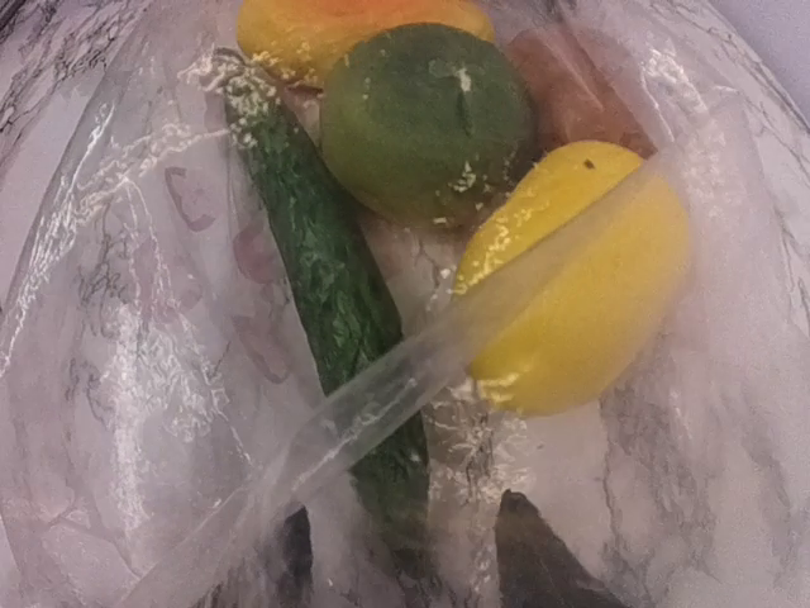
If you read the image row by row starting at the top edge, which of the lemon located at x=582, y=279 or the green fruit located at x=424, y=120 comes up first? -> the green fruit
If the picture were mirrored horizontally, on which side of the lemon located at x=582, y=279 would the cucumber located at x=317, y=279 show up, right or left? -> right
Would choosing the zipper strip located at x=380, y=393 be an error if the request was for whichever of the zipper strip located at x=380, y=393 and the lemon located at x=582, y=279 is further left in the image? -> no
